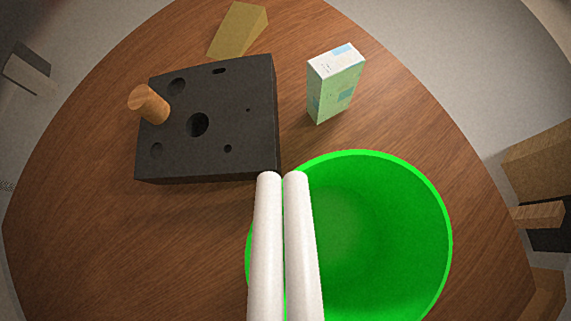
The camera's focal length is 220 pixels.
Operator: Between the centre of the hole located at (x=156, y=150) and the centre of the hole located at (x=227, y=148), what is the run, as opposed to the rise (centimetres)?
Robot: about 9 centimetres
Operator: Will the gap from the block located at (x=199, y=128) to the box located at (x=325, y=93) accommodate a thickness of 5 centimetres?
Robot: no
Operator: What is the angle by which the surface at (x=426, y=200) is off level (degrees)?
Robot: about 90 degrees
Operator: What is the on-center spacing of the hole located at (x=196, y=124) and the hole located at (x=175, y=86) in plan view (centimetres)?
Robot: about 7 centimetres
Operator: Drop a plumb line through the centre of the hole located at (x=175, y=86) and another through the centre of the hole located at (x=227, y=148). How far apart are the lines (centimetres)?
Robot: about 12 centimetres
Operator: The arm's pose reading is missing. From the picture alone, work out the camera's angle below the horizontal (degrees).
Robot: about 76 degrees
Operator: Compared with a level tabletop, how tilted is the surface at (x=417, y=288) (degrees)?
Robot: about 90 degrees
